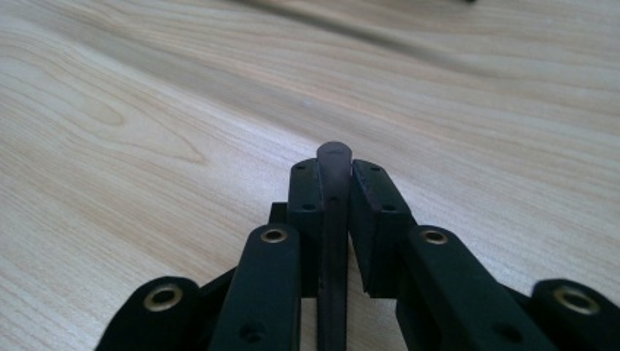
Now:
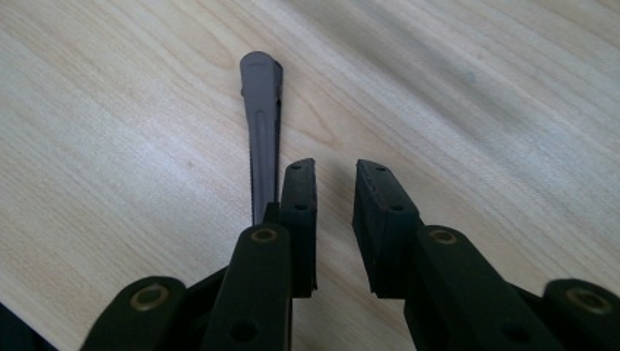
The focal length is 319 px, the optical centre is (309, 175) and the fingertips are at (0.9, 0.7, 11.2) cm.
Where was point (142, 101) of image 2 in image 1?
[36, 157]
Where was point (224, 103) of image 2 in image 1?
[110, 147]
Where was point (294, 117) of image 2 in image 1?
[170, 148]
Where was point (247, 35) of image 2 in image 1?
[137, 103]
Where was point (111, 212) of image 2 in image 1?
out of view
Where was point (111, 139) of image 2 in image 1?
out of view
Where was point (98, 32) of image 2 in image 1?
[10, 116]
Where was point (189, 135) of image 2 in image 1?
[74, 176]
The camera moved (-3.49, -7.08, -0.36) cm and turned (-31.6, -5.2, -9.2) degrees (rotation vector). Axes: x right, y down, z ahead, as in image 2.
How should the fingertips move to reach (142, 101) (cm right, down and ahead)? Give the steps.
Same point in image 1: (36, 157)
Lens distortion: small
Without the rotation = (36, 157) rotated by (31.6, 5.2, 9.2) degrees = (46, -91)
Parallax in y = -91 - 101 = -192 px
Pixels from centre = -91 - 175 = -266 px
Depth = (focal length * move down - pixels from centre * move ahead) / parallax = (319 * (-7.08) - (-266) * (-0.36)) / (-192) = (-2258.52 - 95.76) / (-192) = -2354.28 / (-192) = 12.3 cm
Right of the camera = (x - centre x) * depth / focal length = (142 - 309) * 12.3 / 319 = -6.4 cm
Down from the camera = (y - centre y) * depth / focal length = (101 - 175) * 12.3 / 319 = -2.9 cm
Offset = (right, down, depth) - fingertips = (-6.4, -2.9, 12.3) - (0.9, 0.7, 11.2) = (-7.3, -3.6, 1.1) cm
Between the fingers? no
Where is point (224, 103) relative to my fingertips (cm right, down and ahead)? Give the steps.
Same point in image 1: (110, 147)
Lens distortion: small
Without the rotation = (110, 147) rotated by (31.6, 5.2, 9.2) degrees = (127, -94)
Parallax in y = -94 - 103 = -197 px
Pixels from centre = -94 - 175 = -269 px
Depth = (focal length * move down - pixels from centre * move ahead) / parallax = (319 * (-7.08) - (-269) * (-0.36)) / (-197) = (-2258.52 - 96.84) / (-197) = -2355.36 / (-197) = 12.0 cm
Right of the camera = (x - centre x) * depth / focal length = (224 - 309) * 12.0 / 319 = -3.2 cm
Down from the camera = (y - centre y) * depth / focal length = (103 - 175) * 12.0 / 319 = -2.7 cm
Offset = (right, down, depth) - fingertips = (-3.2, -2.7, 12.0) - (0.9, 0.7, 11.2) = (-4.1, -3.4, 0.8) cm
Between the fingers? no
